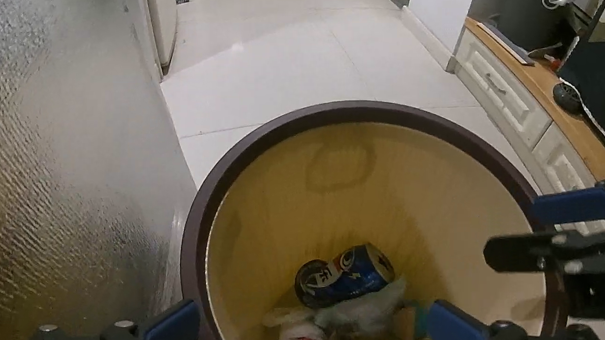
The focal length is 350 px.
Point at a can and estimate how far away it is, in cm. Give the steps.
Location: (360, 272)
Edge pixels: (295, 291), (389, 261)
Span in the image = √((389 - 295)² + (291 - 261)²) = 99 px
True span ≈ 11.7 cm
Distance from the camera = focal length × true span / span in the image = 350 × 11.7 / 99 = 41.4 cm
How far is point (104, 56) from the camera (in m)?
0.226
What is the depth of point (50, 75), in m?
0.143
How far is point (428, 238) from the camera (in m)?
0.357
